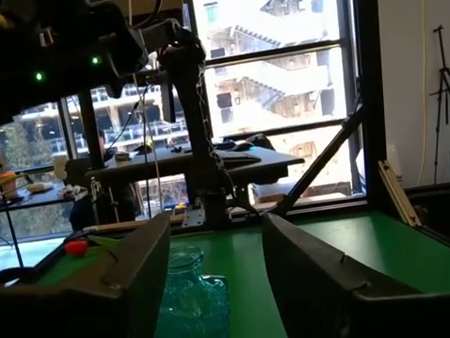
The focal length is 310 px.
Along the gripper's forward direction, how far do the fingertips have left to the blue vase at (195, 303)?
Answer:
121 mm
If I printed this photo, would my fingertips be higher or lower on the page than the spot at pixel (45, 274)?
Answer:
higher
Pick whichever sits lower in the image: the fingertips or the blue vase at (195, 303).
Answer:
the blue vase at (195, 303)
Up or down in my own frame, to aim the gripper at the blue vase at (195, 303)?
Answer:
down
